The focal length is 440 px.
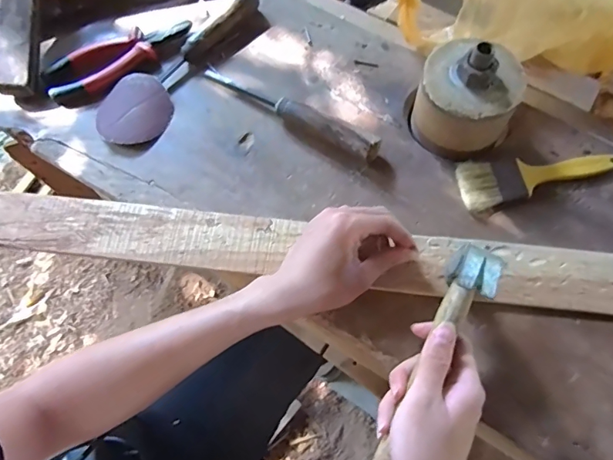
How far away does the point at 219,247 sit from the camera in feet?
1.50

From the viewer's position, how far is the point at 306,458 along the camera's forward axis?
3.442 ft

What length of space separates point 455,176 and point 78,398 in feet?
1.38

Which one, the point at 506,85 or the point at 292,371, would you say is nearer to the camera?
the point at 506,85

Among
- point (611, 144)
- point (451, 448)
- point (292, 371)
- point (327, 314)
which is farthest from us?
point (292, 371)

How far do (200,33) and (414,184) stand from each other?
32.2cm

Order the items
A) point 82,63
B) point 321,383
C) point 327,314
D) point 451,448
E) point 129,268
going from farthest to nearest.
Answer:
point 129,268 > point 321,383 > point 82,63 > point 327,314 > point 451,448

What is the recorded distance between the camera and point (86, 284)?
1.29 meters

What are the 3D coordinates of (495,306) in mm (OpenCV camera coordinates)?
(183, 74, 421)

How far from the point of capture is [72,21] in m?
0.60

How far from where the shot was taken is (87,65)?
1.810ft

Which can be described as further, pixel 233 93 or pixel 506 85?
pixel 233 93

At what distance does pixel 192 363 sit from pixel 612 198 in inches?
17.97

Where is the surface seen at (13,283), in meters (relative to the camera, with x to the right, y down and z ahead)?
(-0.889, 0.164, 1.374)

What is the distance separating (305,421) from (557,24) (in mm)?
963

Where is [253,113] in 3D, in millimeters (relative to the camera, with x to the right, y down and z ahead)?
(-62, -137, 530)

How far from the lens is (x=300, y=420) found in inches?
42.70

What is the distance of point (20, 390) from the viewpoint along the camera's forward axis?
378 millimetres

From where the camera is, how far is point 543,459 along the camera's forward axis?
37.2 centimetres

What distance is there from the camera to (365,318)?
1.406ft

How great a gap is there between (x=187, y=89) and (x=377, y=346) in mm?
380

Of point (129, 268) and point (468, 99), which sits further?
point (129, 268)
